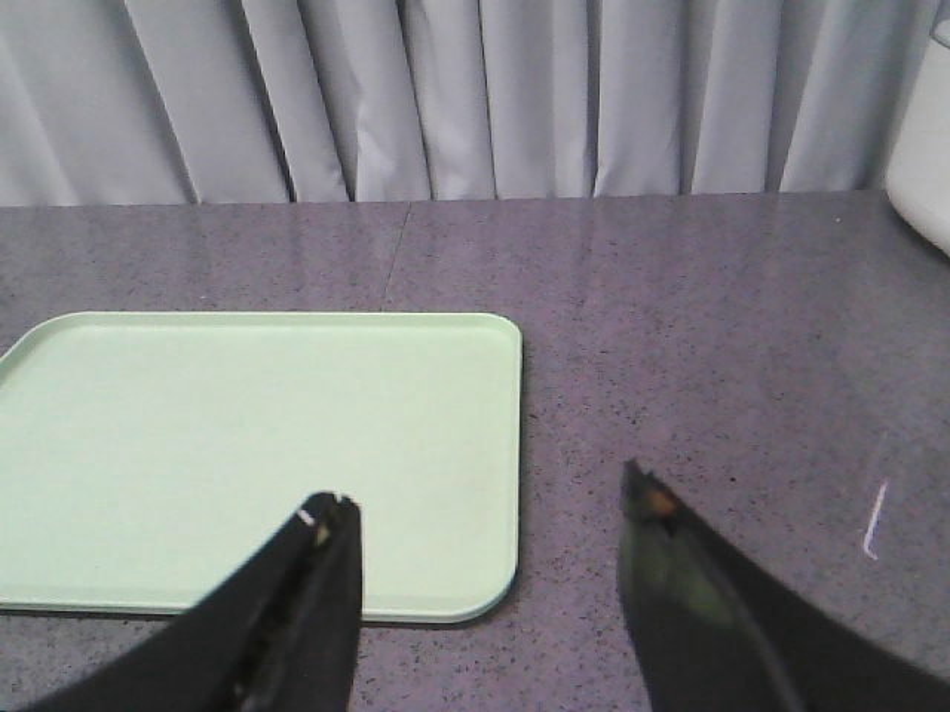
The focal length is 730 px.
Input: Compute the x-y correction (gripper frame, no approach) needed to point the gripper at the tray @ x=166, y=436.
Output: Go 20 centimeters to the left and 15 centimeters down.
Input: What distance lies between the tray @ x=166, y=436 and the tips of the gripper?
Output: About 40 centimeters from the tray.
